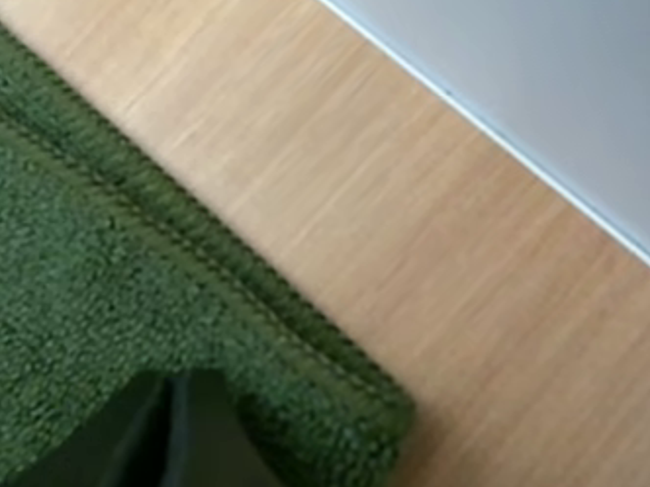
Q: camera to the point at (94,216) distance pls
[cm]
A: 13 centimetres.
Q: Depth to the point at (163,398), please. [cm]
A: 10 centimetres.
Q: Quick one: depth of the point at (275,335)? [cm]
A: 12 centimetres.
